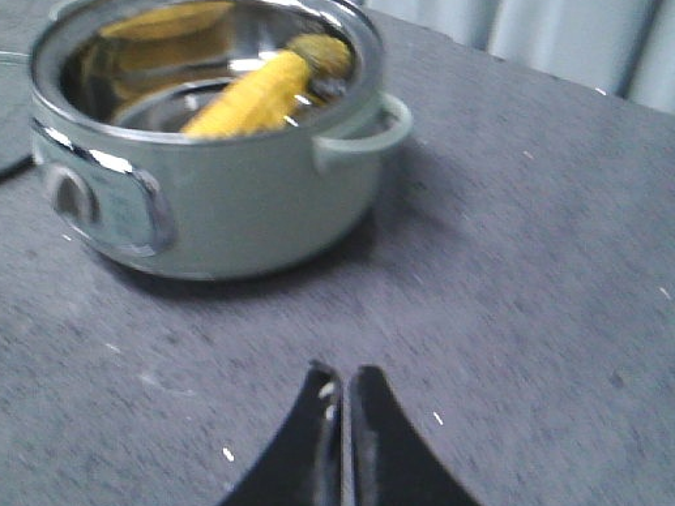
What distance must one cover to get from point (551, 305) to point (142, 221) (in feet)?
0.918

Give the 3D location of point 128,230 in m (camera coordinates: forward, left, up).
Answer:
(0.396, 0.128, 0.014)

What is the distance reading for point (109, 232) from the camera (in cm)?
40.6

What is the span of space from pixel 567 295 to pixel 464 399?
0.401 ft

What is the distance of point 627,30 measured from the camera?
2.020 feet

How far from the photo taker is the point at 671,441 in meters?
0.376

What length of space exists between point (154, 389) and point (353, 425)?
32.0 centimetres

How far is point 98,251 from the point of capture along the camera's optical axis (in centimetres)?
44.1

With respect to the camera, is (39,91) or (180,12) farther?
(180,12)

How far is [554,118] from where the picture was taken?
2.042 ft

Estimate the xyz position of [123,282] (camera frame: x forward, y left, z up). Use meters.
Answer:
(0.456, 0.151, -0.021)

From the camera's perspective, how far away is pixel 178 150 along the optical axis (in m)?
0.355

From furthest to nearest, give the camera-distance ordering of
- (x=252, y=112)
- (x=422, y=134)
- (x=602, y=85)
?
(x=602, y=85) > (x=422, y=134) > (x=252, y=112)

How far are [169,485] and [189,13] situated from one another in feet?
1.158

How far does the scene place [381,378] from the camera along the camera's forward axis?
4.24 inches

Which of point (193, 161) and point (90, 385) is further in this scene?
point (90, 385)

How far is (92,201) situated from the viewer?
39.0 cm

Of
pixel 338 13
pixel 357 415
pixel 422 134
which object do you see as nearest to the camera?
pixel 357 415

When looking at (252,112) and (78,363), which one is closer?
(78,363)

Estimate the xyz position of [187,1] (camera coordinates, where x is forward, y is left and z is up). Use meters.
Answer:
(0.503, 0.118, 0.198)

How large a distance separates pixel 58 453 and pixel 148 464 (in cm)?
5.1

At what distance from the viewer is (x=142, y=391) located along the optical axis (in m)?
0.392

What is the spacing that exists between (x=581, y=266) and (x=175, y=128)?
33.3 centimetres
